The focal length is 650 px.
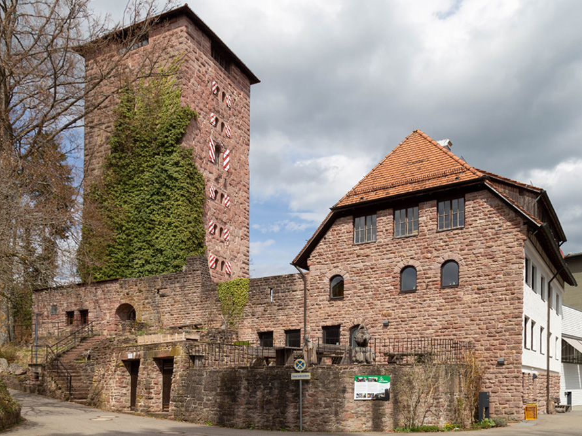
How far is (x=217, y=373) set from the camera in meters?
18.2

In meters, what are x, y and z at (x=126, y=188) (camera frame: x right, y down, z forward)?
(-8.04, -1.44, 31.56)

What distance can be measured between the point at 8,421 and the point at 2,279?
4.19m

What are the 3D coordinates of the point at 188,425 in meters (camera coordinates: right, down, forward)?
(-2.78, 5.65, 17.58)

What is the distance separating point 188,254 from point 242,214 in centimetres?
608

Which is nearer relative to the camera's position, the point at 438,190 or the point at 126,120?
the point at 438,190

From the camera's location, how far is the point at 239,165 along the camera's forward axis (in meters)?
35.4

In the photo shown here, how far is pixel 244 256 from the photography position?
34.9 m

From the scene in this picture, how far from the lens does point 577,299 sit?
3636 centimetres

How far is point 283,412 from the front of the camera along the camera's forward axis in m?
17.0

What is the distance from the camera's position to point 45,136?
69.3 feet

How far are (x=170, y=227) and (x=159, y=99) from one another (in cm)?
672

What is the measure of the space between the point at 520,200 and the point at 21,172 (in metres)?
15.9

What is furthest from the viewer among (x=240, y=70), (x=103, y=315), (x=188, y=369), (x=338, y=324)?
(x=240, y=70)

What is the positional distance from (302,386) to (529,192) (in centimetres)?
1051

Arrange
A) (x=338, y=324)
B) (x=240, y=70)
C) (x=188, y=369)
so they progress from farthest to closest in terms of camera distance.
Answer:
(x=240, y=70), (x=338, y=324), (x=188, y=369)

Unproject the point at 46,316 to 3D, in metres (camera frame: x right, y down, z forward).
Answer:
(-12.07, 4.84, 31.75)

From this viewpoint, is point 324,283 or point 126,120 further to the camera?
point 126,120

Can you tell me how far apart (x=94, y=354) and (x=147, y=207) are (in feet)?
29.2

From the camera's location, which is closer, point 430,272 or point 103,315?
point 430,272

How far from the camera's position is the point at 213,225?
106 ft

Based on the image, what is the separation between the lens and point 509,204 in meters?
19.8

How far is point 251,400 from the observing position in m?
17.4
